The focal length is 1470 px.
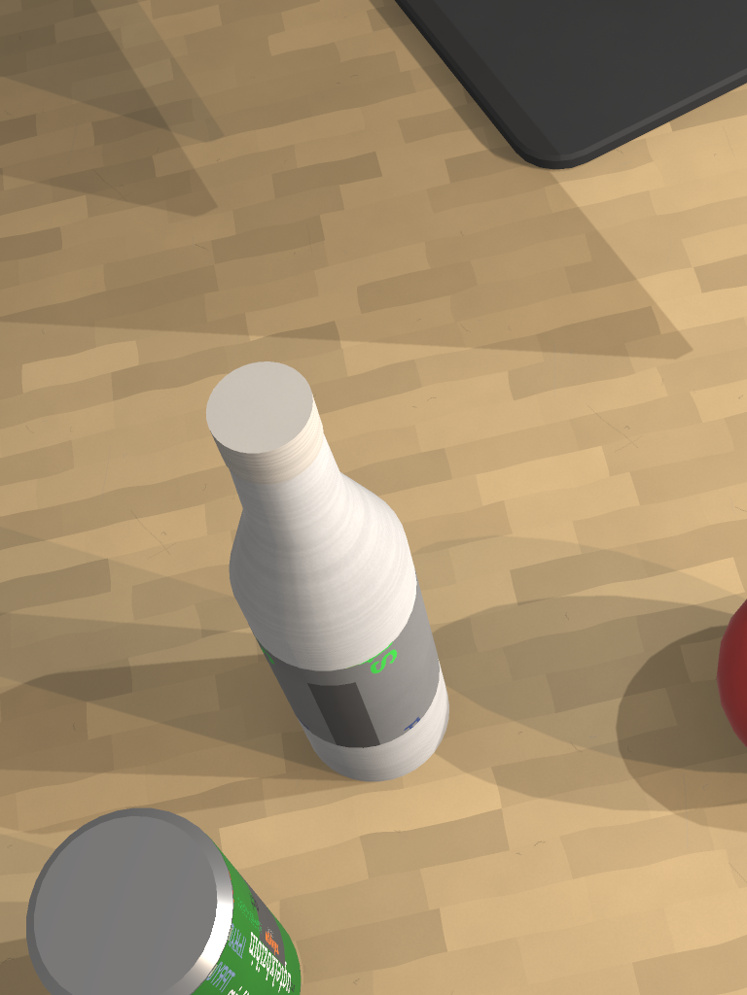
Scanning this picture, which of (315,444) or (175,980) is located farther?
(175,980)

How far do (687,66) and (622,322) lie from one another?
0.153 metres

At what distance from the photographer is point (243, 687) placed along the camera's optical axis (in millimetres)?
617

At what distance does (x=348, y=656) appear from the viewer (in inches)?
18.96

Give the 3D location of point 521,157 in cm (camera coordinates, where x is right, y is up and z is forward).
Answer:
(7.4, 17.0, 73.7)

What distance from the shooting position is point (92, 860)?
46.1 cm

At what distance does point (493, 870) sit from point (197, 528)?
203 mm

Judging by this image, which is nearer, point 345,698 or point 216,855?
point 216,855

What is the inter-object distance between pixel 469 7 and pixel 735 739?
1.379ft

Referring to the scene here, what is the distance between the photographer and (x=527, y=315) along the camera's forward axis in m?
0.689

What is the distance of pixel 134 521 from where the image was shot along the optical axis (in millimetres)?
664

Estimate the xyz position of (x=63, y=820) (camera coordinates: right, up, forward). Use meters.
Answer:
(-0.126, -0.132, 0.599)

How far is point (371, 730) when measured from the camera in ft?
1.768

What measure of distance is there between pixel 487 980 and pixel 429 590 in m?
0.163

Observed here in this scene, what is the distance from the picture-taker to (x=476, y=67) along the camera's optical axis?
0.758 meters

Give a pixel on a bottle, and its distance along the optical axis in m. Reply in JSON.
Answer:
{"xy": [327, 582], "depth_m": 0.453}

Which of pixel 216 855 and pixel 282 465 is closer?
pixel 282 465

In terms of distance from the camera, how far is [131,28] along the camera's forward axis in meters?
0.824
